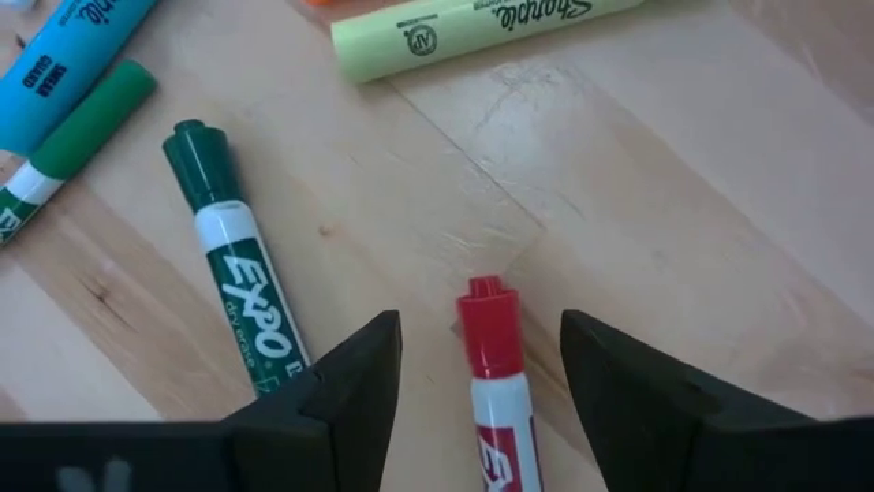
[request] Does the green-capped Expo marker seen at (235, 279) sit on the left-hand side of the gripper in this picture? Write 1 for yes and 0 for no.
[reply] 1
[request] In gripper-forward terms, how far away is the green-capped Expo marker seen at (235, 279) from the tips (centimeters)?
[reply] 2.1 cm from the fingertips.
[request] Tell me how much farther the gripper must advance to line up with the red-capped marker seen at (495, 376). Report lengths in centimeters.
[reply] Roughly 0.7 cm ahead of the tips.
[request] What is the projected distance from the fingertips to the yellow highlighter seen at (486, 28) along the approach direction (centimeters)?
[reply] The yellow highlighter seen at (486, 28) is 4.5 cm ahead.
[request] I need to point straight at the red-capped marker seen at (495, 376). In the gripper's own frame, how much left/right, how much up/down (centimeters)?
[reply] The alignment correction needed for the red-capped marker seen at (495, 376) in the end effector's frame is 0.5 cm right and 2.0 cm down.
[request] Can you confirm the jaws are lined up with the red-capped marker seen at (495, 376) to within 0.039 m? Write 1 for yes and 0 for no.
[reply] 1
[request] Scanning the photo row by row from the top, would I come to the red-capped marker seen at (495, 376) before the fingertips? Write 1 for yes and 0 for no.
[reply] 0.
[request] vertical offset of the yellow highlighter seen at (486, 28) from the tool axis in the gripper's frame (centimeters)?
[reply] For the arm to point straight at the yellow highlighter seen at (486, 28), its up/down shift in the gripper's own frame is 7.0 cm up.
